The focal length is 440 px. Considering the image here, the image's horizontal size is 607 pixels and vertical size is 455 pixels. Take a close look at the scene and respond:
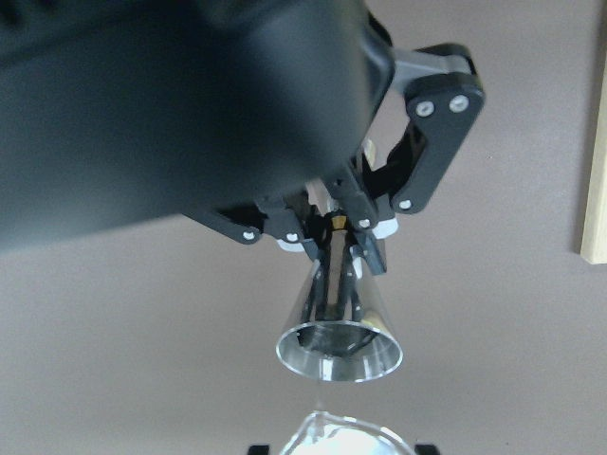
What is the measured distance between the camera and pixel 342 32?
2.47 inches

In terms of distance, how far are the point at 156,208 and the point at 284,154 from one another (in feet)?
0.070

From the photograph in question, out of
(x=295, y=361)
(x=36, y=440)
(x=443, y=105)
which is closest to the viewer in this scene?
(x=443, y=105)

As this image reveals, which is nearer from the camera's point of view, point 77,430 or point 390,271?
point 390,271

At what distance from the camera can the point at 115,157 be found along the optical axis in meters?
0.062

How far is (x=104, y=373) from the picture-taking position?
456mm

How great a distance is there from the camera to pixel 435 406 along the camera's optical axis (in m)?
0.447

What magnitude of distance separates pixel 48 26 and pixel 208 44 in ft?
0.068

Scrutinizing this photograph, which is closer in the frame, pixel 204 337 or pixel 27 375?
pixel 204 337

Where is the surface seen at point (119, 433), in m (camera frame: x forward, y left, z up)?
(0.491, 0.208, -0.233)

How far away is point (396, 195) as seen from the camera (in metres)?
0.163

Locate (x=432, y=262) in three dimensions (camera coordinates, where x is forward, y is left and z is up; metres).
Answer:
(0.382, -0.111, -0.031)

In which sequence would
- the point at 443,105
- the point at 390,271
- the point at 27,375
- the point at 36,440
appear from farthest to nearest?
the point at 36,440
the point at 27,375
the point at 390,271
the point at 443,105

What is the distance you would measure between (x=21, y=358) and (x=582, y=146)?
559 millimetres

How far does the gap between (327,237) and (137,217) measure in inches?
5.17

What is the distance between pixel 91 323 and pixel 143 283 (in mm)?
76

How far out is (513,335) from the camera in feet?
1.336

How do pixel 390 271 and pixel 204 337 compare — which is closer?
pixel 390 271

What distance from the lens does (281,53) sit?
59mm

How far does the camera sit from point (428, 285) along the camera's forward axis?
0.391 metres

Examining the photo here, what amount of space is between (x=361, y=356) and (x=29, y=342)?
40.9 centimetres

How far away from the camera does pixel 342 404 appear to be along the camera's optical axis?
0.453 metres

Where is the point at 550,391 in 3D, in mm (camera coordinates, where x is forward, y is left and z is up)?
(430, -242, -163)
